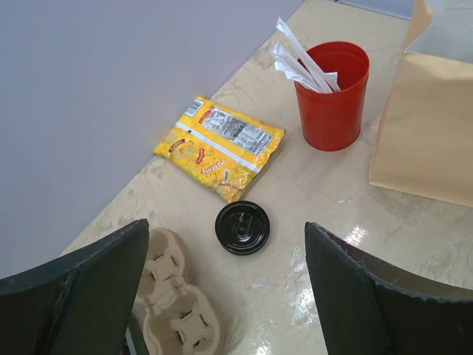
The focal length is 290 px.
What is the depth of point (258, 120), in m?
0.566
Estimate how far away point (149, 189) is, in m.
0.602
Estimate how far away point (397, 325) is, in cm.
6.2
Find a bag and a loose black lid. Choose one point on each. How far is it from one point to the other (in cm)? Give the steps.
Bag: pixel (429, 133), depth ≈ 32.0 cm
Loose black lid: pixel (243, 228), depth ≈ 48.4 cm
Difference in the image plane ≈ 24.7 cm
Depth difference = 48.4 − 32.0 = 16.4 cm
Total distance = √(difference in the image plane² + depth difference²) = √(24.7² + 16.4²) = 29.6 cm
